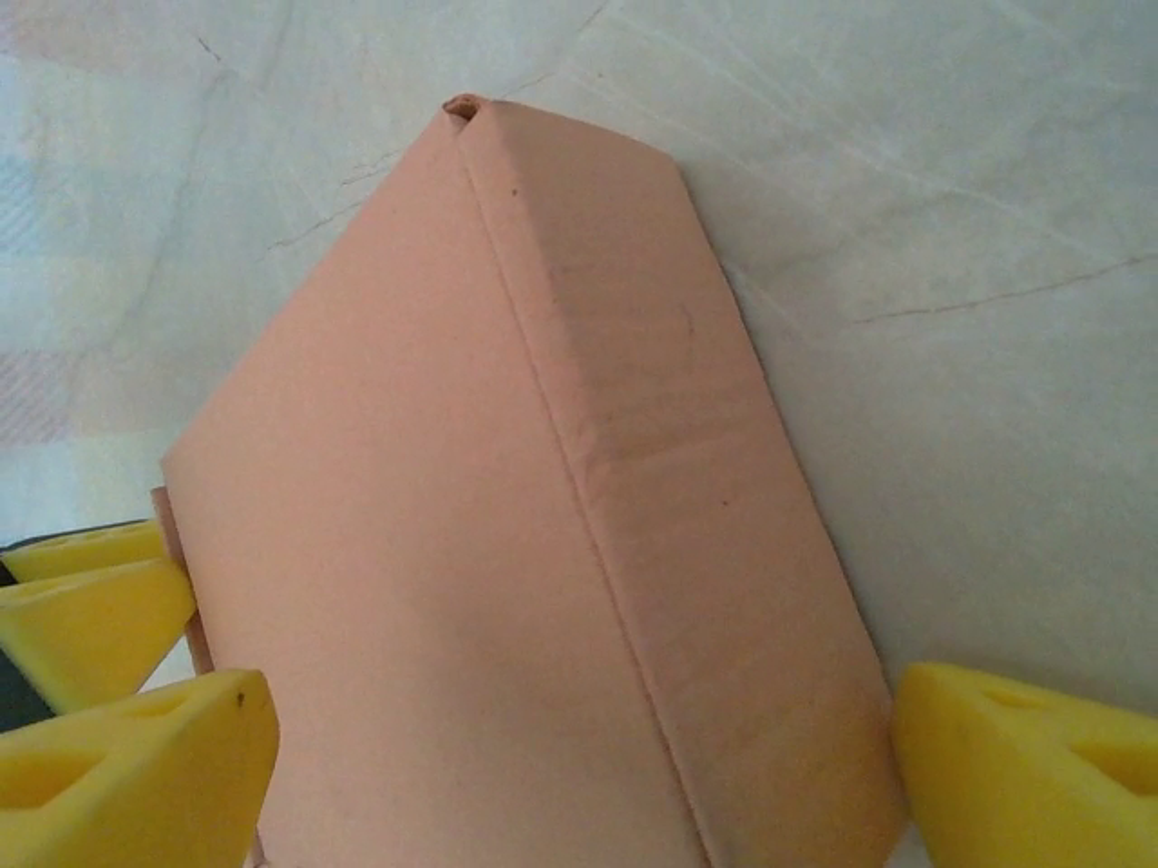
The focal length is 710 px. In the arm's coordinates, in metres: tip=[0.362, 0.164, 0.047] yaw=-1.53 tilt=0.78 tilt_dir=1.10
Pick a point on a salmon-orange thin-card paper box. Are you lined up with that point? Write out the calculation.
Salmon-orange thin-card paper box: pixel (496, 516)
Going straight down, the gripper lands at: (581, 704)
Gap right in the picture ≈ -0.008 m
Gap up in the picture ≈ 0.025 m
Picture right, in the arm's axes = (cos(yaw), sin(yaw)) = (cos(-1.53), sin(-1.53)) = (0.041, -0.999)
Picture up, in the arm's axes = (-sin(yaw), cos(yaw)) = (0.999, 0.041)
Move = gap right × picture right + gap up × picture up = -0.008 × (0.041, -0.999) + 0.025 × (0.999, 0.041) = (0.025, 0.009) m
Target = tip + move = (0.362, 0.164) + (0.025, 0.009) = (0.387, 0.173) m
Distance to move = √(0.025² + 0.009²) = 0.027 m
Lined up (within 0.02 m)? 0.027 ≥ 0.02, so no
